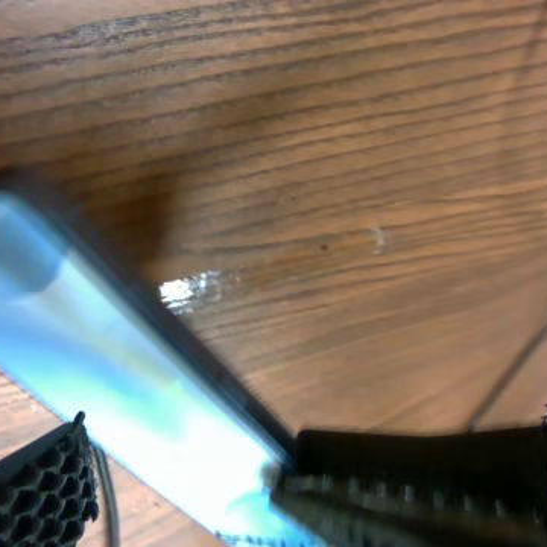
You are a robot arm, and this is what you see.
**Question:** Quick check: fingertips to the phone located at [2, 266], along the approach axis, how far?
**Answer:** 3.0 cm

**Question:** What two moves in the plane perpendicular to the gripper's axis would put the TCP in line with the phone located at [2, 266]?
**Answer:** Left: 6.6 cm; up: 2.5 cm

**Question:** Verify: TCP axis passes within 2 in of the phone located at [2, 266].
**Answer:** No

